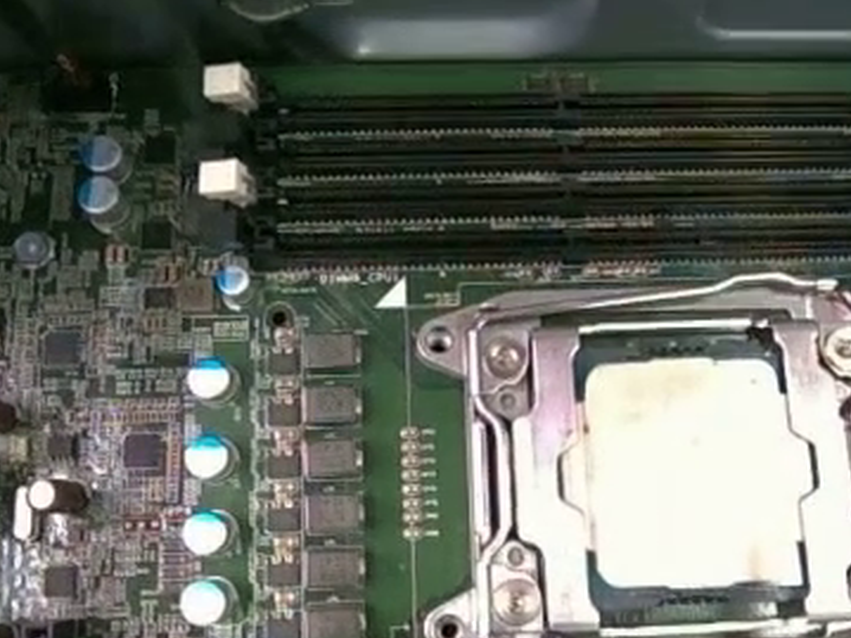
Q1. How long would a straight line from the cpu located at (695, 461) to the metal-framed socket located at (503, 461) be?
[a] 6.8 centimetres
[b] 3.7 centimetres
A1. b

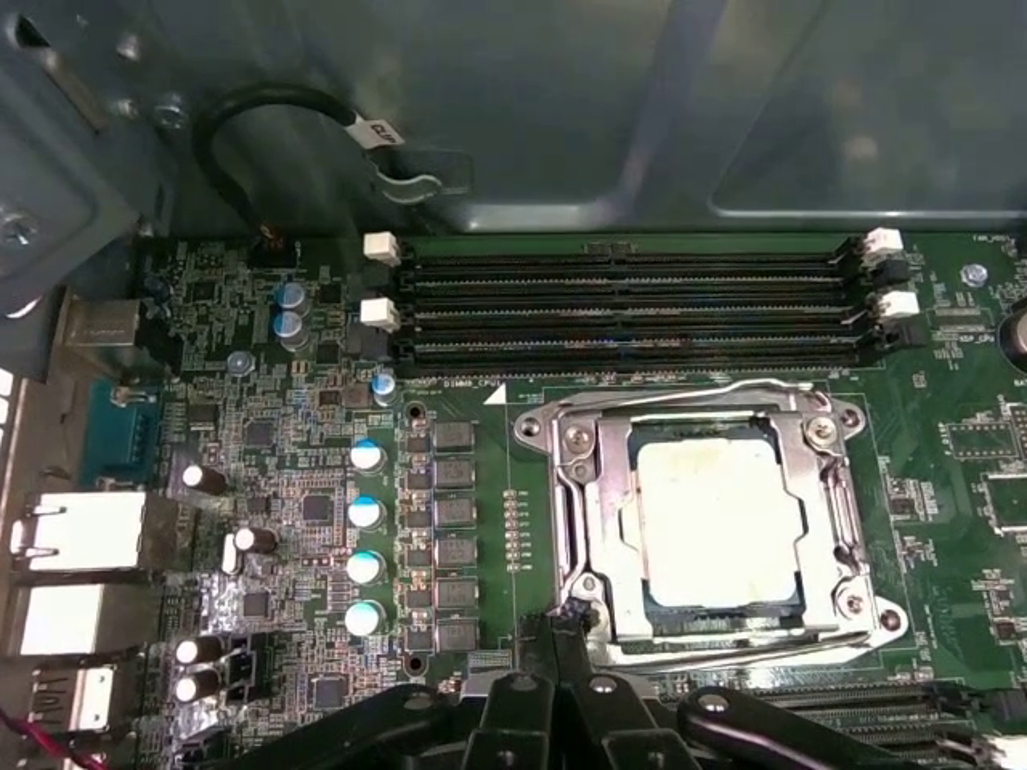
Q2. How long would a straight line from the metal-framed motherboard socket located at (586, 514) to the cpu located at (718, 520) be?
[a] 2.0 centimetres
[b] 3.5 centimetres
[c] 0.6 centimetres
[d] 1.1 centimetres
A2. b

